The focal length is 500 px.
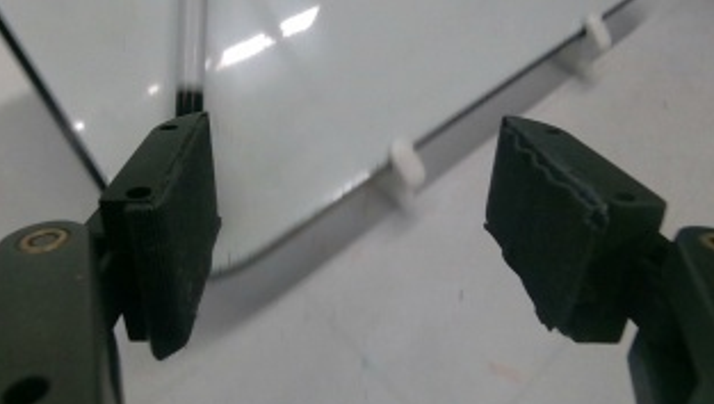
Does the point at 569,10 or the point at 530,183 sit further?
the point at 569,10

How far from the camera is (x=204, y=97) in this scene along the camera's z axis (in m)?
0.184

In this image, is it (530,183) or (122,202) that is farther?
(530,183)

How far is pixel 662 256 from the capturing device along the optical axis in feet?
0.267

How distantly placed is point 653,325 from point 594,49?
0.271m

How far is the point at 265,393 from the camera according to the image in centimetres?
18.9

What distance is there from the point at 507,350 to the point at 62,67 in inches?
7.92

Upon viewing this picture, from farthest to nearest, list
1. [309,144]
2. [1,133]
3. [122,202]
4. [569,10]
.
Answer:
1. [569,10]
2. [1,133]
3. [309,144]
4. [122,202]

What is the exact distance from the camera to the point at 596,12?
31.1 cm

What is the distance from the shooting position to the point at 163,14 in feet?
0.582

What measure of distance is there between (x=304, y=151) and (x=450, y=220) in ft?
0.280

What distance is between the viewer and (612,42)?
35.2 centimetres

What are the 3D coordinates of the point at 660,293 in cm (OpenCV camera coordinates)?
(4.5, 1.4, 7.7)

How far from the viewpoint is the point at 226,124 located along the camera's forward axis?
0.618ft

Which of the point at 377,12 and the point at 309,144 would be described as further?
the point at 377,12

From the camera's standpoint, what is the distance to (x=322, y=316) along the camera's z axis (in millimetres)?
211

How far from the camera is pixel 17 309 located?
5.9 cm

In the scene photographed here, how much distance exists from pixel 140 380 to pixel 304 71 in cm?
14.0

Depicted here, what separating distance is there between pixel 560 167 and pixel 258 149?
130 millimetres

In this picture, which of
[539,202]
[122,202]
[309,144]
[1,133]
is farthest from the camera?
[1,133]

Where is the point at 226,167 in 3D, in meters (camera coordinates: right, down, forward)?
(-0.050, -0.013, 0.188)

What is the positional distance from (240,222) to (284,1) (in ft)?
0.309

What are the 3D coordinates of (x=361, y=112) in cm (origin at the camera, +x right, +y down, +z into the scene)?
(0.2, -4.0, 22.0)
